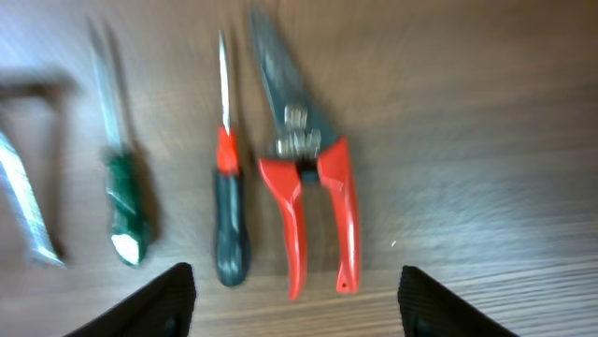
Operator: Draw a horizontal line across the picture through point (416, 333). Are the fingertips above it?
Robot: yes
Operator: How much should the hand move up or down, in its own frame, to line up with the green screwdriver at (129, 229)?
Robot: down 3.4 cm
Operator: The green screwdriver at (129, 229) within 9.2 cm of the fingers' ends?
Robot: no
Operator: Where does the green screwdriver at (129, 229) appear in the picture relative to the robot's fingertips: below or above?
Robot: above
